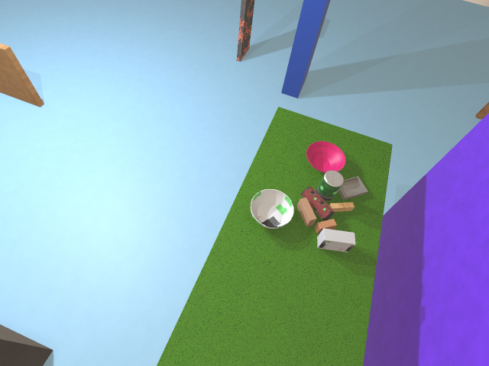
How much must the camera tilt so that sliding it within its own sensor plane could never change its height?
34 degrees.
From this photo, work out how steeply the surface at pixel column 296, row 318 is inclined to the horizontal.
0 degrees.
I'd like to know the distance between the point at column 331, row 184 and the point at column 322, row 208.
9.3 centimeters.
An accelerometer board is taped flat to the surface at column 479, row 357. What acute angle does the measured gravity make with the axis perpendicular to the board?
90 degrees.
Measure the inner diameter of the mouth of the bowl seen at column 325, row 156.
16.2 centimeters.
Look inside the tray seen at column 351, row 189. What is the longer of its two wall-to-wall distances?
9.9 centimeters.
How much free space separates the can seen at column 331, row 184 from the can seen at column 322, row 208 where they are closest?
1.2 centimeters.
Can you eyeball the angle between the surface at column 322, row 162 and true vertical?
89 degrees.
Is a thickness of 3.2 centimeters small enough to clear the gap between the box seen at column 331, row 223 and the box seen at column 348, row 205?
Yes.
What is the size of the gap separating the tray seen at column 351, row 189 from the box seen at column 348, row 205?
2.5 centimeters.
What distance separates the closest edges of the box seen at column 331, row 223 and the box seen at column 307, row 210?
1.0 centimeters.
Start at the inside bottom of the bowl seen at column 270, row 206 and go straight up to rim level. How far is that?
4.8 centimeters.
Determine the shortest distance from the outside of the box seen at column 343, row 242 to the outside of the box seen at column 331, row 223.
1.3 centimeters.
